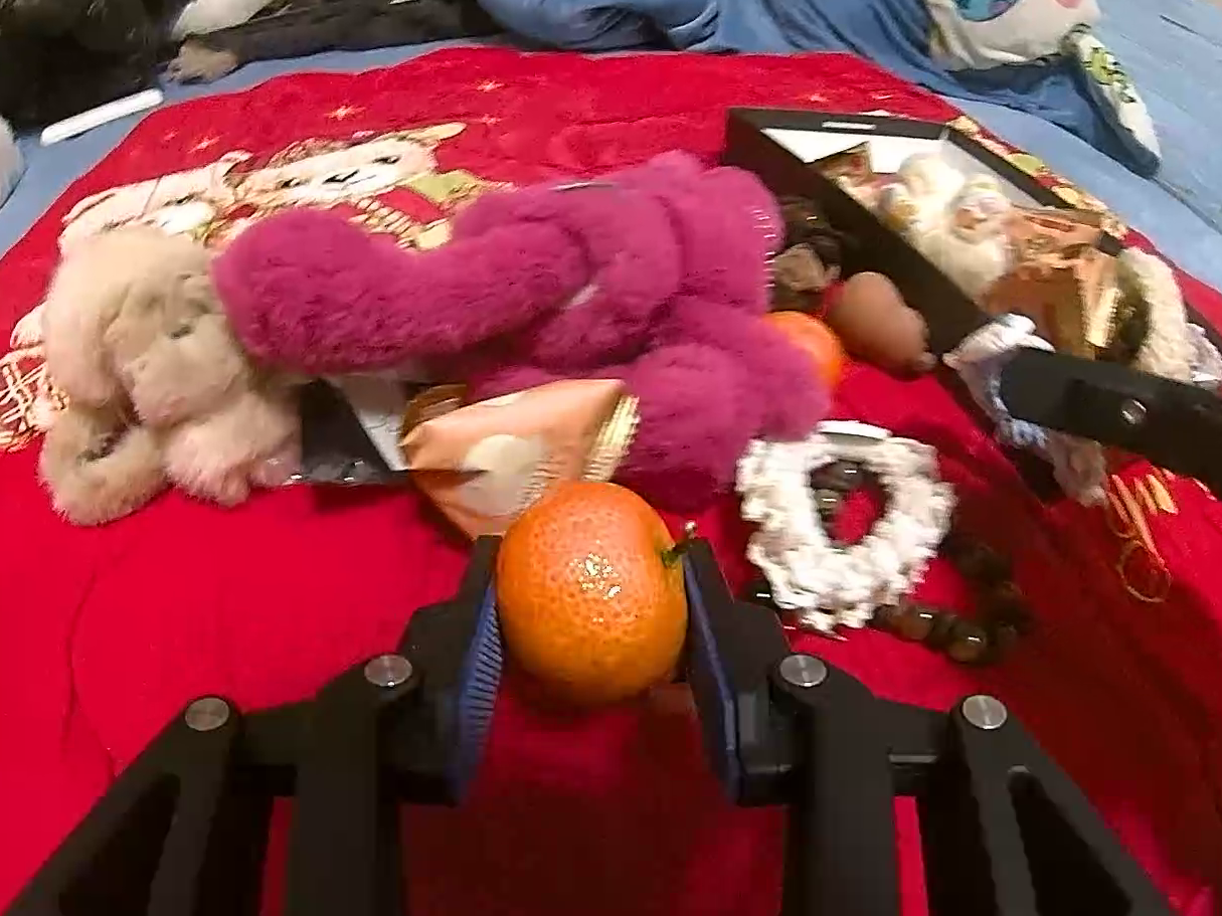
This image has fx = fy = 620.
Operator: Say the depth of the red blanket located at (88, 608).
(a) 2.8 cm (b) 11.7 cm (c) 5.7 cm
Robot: (b) 11.7 cm
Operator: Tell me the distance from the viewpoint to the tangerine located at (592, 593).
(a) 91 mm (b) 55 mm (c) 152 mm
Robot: (a) 91 mm
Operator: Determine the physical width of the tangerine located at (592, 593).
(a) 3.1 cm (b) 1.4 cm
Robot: (a) 3.1 cm
